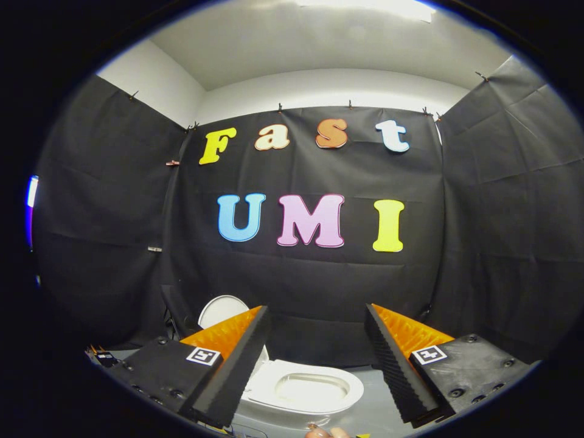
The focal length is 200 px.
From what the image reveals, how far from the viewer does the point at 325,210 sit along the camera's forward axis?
0.997m

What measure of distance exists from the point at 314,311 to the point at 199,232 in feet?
2.852

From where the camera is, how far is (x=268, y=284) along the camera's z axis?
3.243ft

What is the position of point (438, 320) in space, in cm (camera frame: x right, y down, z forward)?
(74.5, 61.0, 69.3)

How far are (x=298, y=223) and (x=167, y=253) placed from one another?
978 millimetres

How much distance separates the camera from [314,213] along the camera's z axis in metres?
1.007

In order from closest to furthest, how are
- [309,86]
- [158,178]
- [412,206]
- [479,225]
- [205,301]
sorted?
[479,225], [412,206], [205,301], [158,178], [309,86]

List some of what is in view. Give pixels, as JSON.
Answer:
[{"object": "lid", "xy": [222, 309]}, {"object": "bowl", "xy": [304, 389]}]

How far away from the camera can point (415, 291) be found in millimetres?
815

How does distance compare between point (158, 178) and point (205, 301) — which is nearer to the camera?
point (205, 301)

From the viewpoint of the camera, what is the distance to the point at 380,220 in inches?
36.32

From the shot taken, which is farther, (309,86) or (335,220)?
(309,86)

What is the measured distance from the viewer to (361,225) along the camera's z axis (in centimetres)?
93.9

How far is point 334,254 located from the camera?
93.8 centimetres

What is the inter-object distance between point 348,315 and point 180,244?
1150 mm

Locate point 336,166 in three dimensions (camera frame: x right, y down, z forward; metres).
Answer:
(0.238, -0.331, 1.041)

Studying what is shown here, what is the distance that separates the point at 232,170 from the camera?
121.5 cm

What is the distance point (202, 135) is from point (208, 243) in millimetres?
1014
